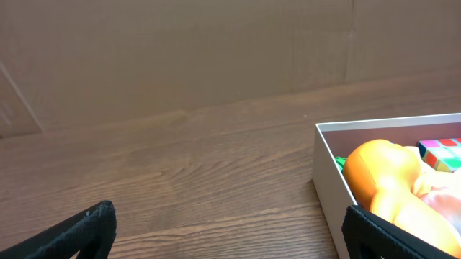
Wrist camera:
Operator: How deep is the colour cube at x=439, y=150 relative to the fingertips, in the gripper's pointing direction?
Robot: The colour cube at x=439, y=150: 0.166 meters.
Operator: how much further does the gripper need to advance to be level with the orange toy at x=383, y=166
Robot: Close to 0.115 meters.
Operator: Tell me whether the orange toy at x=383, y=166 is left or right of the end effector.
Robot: Going by the photo, right.
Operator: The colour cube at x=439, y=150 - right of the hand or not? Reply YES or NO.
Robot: YES
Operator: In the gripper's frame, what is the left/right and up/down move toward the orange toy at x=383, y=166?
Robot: You'd move 0.148 meters right and 0.058 meters down.
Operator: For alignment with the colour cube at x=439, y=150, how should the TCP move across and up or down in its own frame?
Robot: It's 0.248 meters right and 0.071 meters down.
